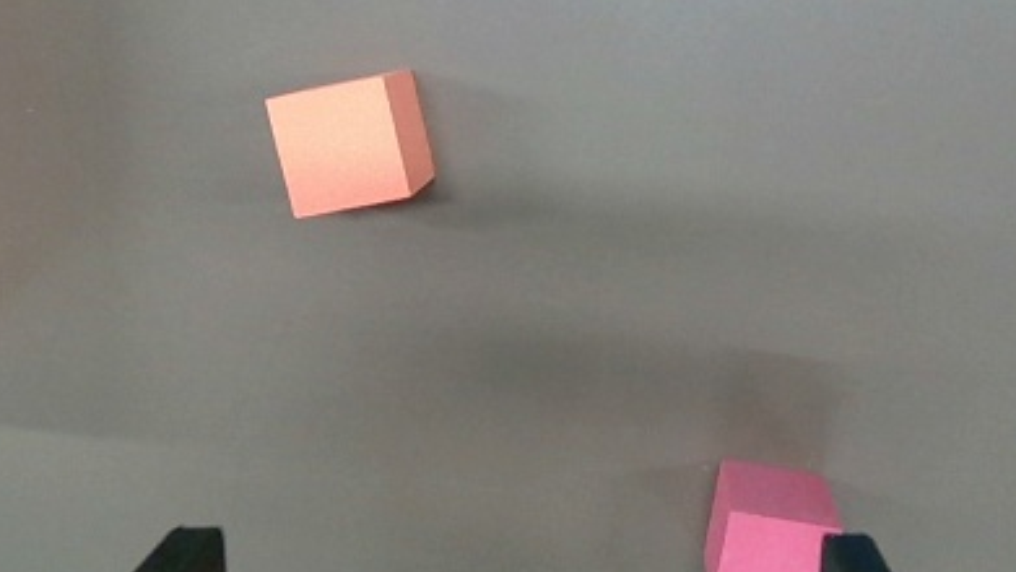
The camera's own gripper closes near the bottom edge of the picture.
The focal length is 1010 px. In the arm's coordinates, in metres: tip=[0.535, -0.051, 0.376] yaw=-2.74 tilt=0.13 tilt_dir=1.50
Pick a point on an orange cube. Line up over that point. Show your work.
Orange cube: at (354, 149)
Spot straight below the gripper: (613, 145)
Error right in the picture ≈ -0.123 m
Error up in the picture ≈ 0.010 m
Picture right, in the arm's axes = (cos(yaw), sin(yaw)) = (cos(-2.74), sin(-2.74)) = (-0.920, -0.391)
Picture up, in the arm's axes = (-sin(yaw), cos(yaw)) = (0.391, -0.920)
Move = error right × picture right + error up × picture up = -0.123 × (-0.920, -0.391) + 0.010 × (0.391, -0.920) = (0.117, 0.039) m
Target = tip + move = (0.535, -0.051) + (0.117, 0.039) = (0.652, -0.012) m
Distance to move = √(0.117² + 0.039²) = 0.123 m
Already lined up (within 0.02 m)? 0.123 ≥ 0.02, so no
